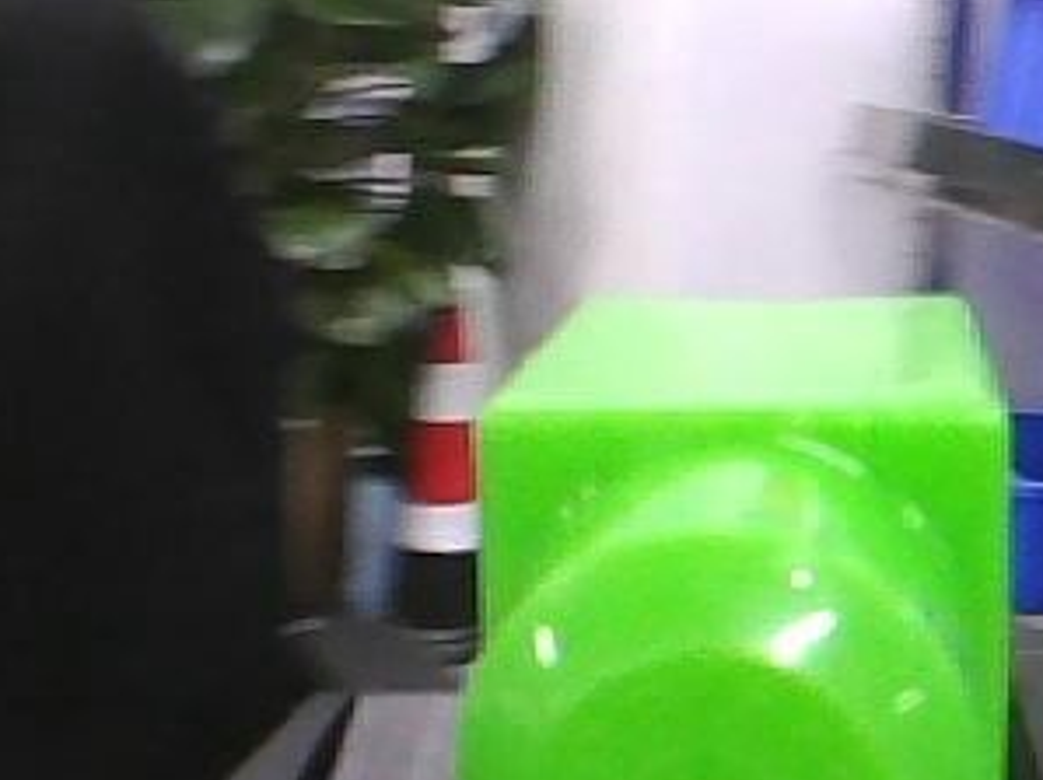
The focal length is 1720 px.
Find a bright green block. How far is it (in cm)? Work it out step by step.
Position in the image: (750, 736)
Opposite edges: (463, 762), (1006, 762)
Apparent span = 1006 - 463 = 543 px
Real span ~ 2.7 cm
Distance from the camera = focal length * real span / apparent span = 1720 * 2.7 / 543 = 8.6 cm
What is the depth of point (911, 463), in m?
0.09
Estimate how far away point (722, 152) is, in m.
2.30
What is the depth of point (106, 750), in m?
1.22
